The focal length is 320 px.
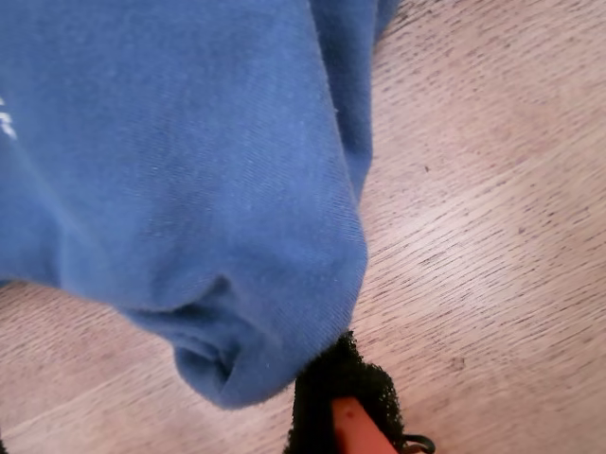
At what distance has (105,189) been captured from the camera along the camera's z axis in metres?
0.100

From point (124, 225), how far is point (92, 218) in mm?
11

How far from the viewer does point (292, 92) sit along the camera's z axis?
9.1cm

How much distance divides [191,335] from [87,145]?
68 millimetres

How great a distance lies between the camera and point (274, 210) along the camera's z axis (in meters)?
0.096

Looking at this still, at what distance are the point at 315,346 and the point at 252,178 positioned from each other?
5.3 centimetres

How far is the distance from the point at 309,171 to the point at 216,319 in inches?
2.18

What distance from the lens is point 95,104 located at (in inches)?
3.76

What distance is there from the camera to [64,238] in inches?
4.23

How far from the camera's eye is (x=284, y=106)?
9.2 cm

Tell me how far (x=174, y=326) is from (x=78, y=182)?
55 mm

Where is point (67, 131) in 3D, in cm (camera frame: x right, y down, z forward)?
(-6.3, -2.9, 9.8)

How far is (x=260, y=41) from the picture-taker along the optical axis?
0.090m

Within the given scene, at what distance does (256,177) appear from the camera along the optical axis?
96 mm

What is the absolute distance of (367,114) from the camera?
10.3 cm

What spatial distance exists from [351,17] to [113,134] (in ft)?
0.252

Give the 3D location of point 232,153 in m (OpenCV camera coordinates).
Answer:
(-0.013, -0.022, 0.097)

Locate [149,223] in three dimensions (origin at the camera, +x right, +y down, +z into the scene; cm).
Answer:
(-3.9, -0.1, 9.9)
